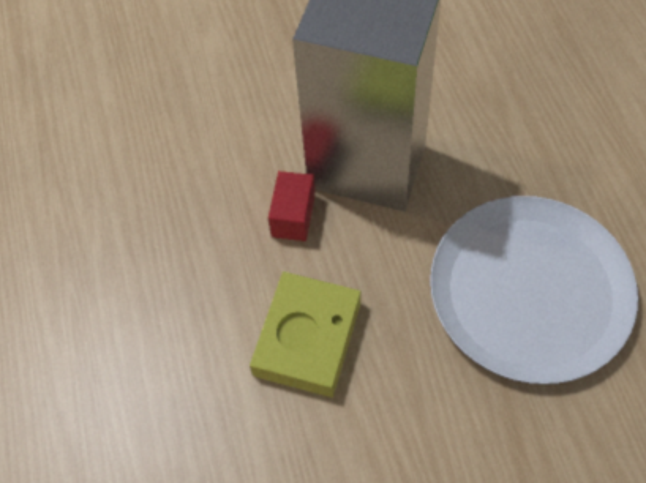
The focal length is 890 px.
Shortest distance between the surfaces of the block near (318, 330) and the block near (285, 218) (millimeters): 36
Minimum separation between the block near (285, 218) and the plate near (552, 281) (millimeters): 97
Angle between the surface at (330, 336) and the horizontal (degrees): 0
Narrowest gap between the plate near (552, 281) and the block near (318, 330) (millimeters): 50
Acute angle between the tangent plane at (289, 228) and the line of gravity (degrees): 2
